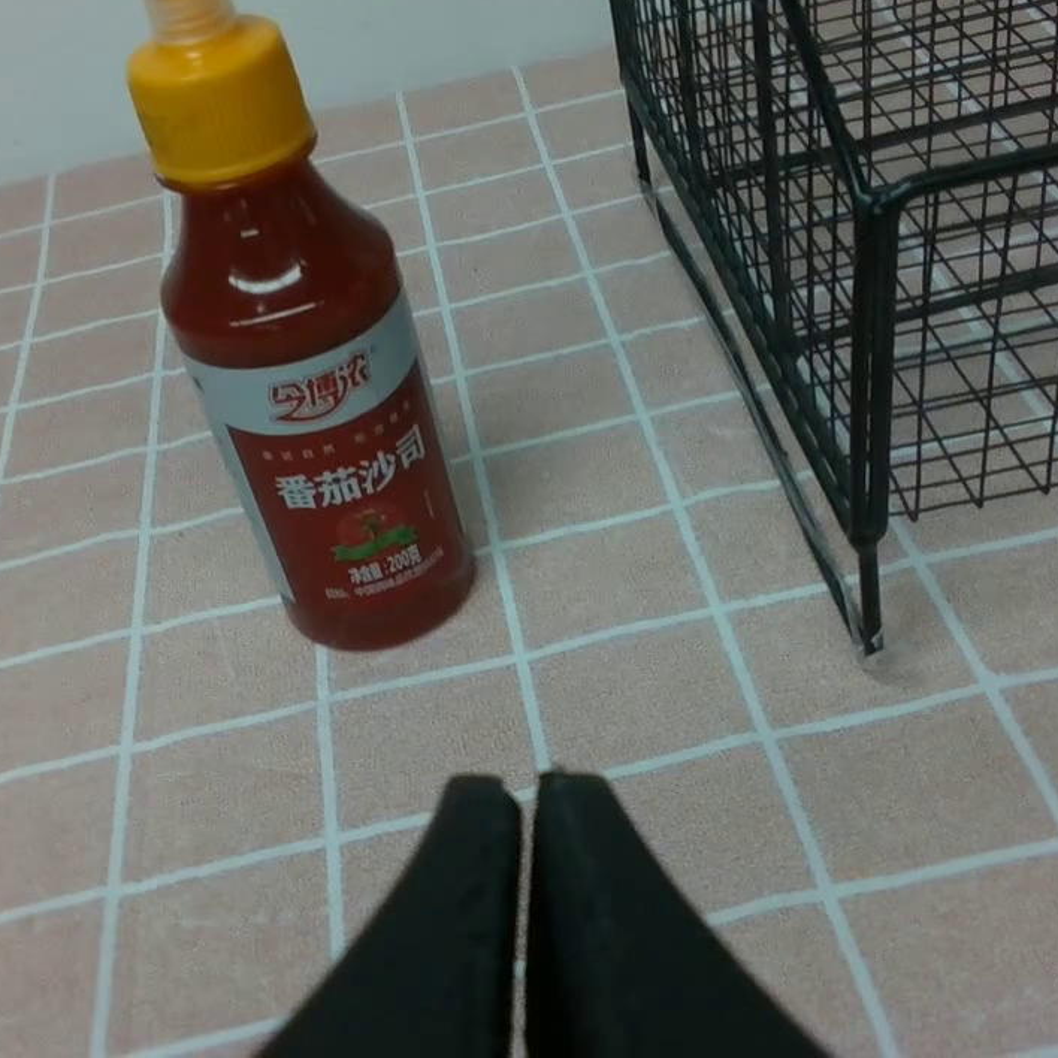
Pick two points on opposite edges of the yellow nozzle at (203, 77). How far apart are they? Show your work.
Actual span ≈ 2.9 cm
Edges: (134, 100), (285, 50)
Apparent span = √((285 − 134)² + (100 − 50)²) = 159 px
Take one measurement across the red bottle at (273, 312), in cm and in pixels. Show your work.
Actual span ≈ 4.7 cm
Edges: (175, 340), (400, 277)
Apparent span = √((400 − 175)² + (340 − 277)²) = 234 px
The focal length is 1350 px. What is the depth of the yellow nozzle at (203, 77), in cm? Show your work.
Distance from the camera = focal length × actual span / apparent span = 1350 × 2.9 / 159 = 24.6 cm
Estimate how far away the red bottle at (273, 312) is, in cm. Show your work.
Distance from the camera = focal length × actual span / apparent span = 1350 × 4.7 / 234 = 27.1 cm
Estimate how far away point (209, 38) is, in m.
0.244
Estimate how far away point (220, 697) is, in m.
0.330
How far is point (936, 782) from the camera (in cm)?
27.7
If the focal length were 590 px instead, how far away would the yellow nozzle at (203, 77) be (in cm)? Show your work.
Distance from the camera = focal length × actual span / apparent span = 590 × 2.9 / 159 = 10.8 cm
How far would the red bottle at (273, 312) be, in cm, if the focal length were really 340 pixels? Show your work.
Distance from the camera = focal length × actual span / apparent span = 340 × 4.7 / 234 = 6.8 cm
